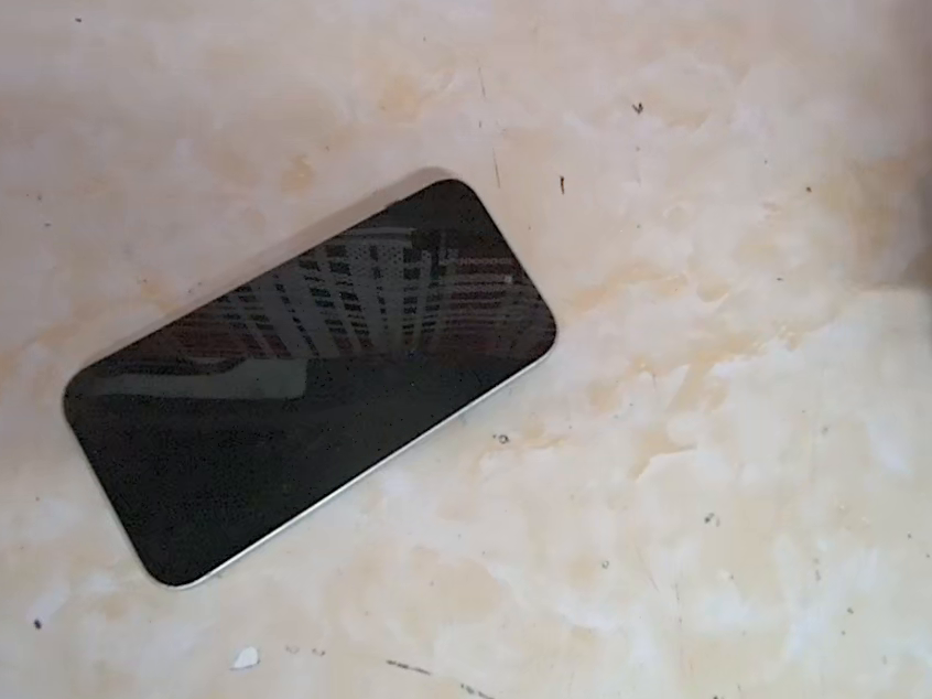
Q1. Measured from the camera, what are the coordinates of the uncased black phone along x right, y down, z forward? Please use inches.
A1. (-2.5, 0.1, 9.3)

